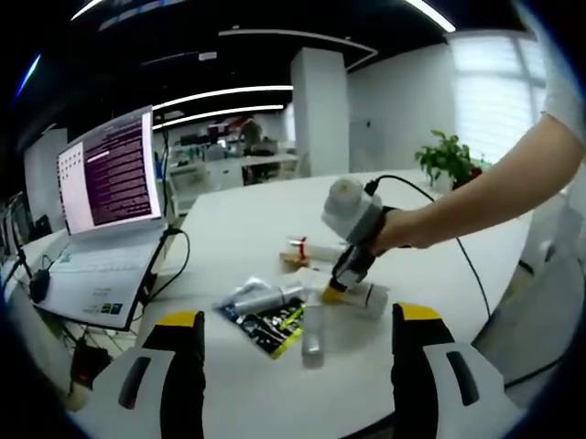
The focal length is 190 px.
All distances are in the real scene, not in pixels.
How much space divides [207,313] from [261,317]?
0.10m

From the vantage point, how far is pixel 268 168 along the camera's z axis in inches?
139.71

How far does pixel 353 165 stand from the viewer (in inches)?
156.27

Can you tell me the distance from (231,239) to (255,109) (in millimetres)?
5866

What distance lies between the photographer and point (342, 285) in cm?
27.3

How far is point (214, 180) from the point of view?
87.84 inches

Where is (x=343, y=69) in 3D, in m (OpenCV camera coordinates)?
(0.787, -2.509, 2.493)

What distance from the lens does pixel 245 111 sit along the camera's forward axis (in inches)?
203.41

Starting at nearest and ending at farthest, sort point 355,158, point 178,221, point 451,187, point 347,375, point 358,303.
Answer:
point 347,375 → point 358,303 → point 451,187 → point 178,221 → point 355,158

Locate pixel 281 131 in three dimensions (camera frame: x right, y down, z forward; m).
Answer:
(-0.486, -2.758, 5.727)

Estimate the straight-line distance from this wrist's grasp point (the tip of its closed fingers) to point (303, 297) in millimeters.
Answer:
225

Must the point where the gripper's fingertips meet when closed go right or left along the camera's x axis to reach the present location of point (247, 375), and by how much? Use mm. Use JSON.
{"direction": "left", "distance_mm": 64}

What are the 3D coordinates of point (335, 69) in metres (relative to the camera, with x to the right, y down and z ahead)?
(0.634, -2.437, 2.470)

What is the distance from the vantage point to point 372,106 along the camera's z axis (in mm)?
3000

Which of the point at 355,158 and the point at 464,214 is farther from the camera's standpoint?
the point at 355,158

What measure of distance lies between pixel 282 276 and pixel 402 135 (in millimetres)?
3137

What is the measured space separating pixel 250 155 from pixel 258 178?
46.5 cm

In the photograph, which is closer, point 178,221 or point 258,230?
point 258,230

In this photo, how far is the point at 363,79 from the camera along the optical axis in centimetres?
295.3

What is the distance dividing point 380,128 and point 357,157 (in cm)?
90.5

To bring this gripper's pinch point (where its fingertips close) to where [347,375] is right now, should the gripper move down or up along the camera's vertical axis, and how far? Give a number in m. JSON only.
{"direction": "down", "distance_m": 0.155}

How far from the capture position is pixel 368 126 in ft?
10.70

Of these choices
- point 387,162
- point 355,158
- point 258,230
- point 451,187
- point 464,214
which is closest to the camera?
point 464,214

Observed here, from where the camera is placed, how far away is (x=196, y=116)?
15.049ft

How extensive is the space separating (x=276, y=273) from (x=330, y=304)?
14.1cm

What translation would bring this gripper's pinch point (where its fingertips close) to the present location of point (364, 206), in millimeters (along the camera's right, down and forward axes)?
(86, -65, 106)

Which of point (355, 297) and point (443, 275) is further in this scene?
point (443, 275)
